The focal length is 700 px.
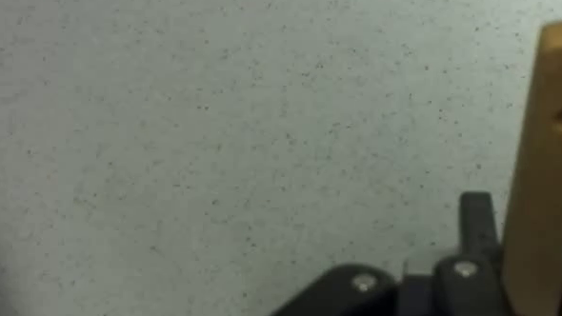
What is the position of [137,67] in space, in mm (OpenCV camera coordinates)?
(-76, -50, 394)

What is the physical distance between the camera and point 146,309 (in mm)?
403

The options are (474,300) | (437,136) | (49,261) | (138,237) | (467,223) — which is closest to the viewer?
(474,300)

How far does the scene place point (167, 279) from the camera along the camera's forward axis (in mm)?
395

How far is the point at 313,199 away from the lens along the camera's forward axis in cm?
35.1

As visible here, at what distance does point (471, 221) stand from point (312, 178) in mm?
208

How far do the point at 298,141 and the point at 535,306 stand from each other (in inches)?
8.80

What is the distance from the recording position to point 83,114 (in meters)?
0.413

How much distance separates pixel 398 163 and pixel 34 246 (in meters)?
0.229

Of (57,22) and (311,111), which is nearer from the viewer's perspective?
(311,111)

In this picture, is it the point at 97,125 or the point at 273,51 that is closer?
the point at 273,51

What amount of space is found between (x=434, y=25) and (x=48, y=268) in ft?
0.874

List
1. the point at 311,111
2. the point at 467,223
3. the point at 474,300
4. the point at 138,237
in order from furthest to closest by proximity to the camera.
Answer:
the point at 138,237 > the point at 311,111 > the point at 467,223 > the point at 474,300

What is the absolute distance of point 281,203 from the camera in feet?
1.181

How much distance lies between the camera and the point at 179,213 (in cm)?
38.8

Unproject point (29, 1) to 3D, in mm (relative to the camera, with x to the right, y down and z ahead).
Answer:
(-142, -90, 424)

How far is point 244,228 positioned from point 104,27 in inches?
5.41

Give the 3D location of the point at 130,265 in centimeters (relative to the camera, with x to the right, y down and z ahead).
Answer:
(-8.2, 5.9, 40.5)

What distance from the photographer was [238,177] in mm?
370

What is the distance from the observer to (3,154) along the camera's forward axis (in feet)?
1.446

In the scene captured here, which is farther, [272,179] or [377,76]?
[272,179]

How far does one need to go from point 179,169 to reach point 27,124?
105 millimetres

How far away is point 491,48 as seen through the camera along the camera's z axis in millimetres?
306
